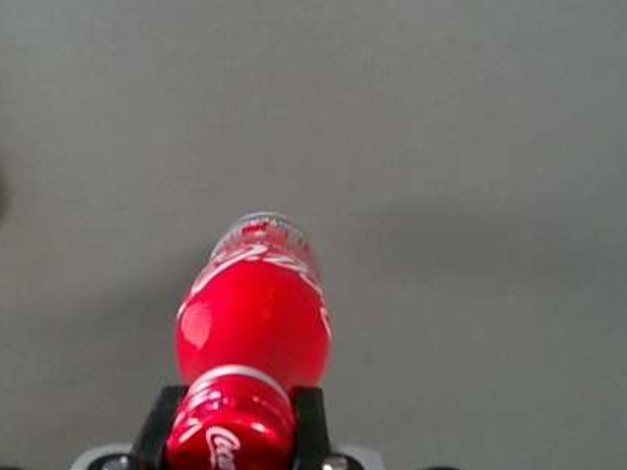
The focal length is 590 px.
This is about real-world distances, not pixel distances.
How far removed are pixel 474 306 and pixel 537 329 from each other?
0.05 m

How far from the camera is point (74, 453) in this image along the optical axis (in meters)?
0.46

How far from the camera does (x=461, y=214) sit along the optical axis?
1.424 feet

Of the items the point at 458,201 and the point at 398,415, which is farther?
the point at 398,415

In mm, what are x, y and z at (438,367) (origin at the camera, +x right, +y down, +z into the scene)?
(94, 101, 459)

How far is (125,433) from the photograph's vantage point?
457 millimetres

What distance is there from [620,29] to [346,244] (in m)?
0.24

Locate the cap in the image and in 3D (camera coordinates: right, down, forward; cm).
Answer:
(226, 453), at (-1.8, 4.5, 12.1)

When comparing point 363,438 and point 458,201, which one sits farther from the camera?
point 363,438

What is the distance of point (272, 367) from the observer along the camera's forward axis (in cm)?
14.9

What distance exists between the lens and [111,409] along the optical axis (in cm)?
45.1

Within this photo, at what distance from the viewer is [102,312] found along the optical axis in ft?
1.43

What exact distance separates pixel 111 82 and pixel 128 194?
0.08 meters

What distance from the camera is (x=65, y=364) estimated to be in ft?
1.45

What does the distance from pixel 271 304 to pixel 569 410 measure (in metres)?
0.39

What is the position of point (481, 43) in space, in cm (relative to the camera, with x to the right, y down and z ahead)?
(11.4, -13.1, 40.8)

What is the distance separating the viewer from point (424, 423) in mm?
468
